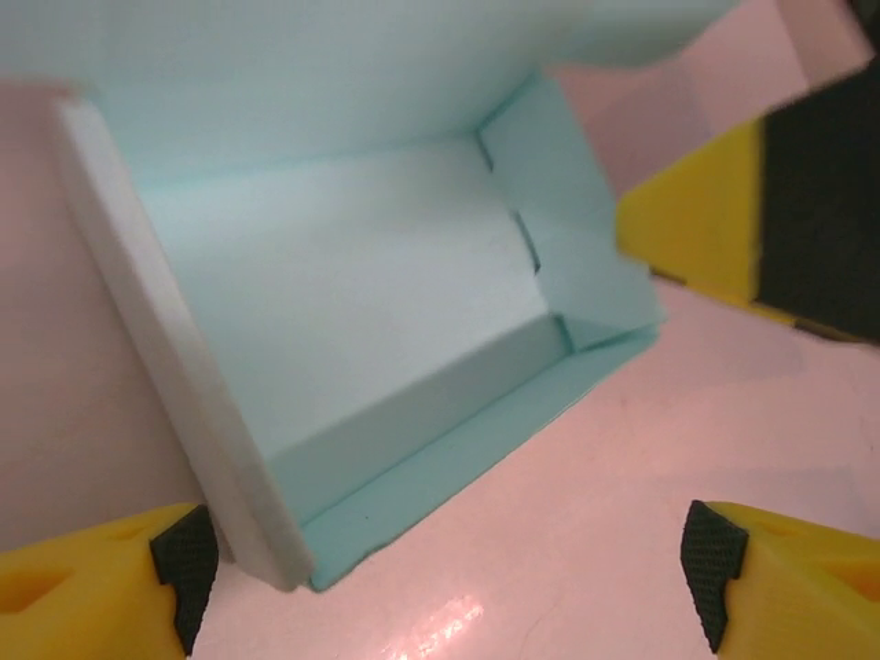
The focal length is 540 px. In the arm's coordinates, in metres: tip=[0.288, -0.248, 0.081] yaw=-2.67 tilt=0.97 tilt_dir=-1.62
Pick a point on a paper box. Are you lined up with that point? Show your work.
Paper box: at (358, 275)
Where the gripper would land if lowered vertically: (356, 530)
Offset right in the image ≈ 0.010 m
Offset up in the image ≈ 0.076 m
Image right, in the arm's axes = (cos(yaw), sin(yaw)) = (cos(-2.67), sin(-2.67)) = (-0.891, -0.454)
Image up, in the arm's axes = (-sin(yaw), cos(yaw)) = (0.454, -0.891)
Move = offset right * image right + offset up * image up = 0.010 * (-0.891, -0.454) + 0.076 * (0.454, -0.891) = (0.026, -0.072) m
Target = tip + move = (0.288, -0.248) + (0.026, -0.072) = (0.314, -0.320) m
Distance to move = sqrt(0.026^2 + (-0.072)^2) = 0.077 m
Lined up (within 0.02 m)? 0.077 >= 0.02, so no
